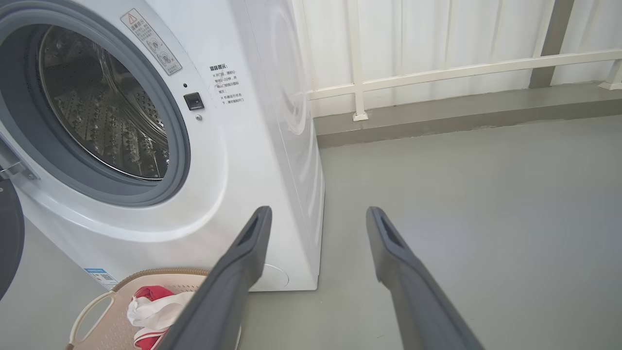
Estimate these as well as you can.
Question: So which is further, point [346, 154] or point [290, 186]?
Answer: Point [346, 154].

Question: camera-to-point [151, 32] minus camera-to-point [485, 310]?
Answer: Approx. -15.7 cm.

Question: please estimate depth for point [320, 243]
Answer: Approx. 61.1 cm.

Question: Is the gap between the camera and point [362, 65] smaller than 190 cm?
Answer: Yes.

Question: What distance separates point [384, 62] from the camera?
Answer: Approx. 102.4 cm.

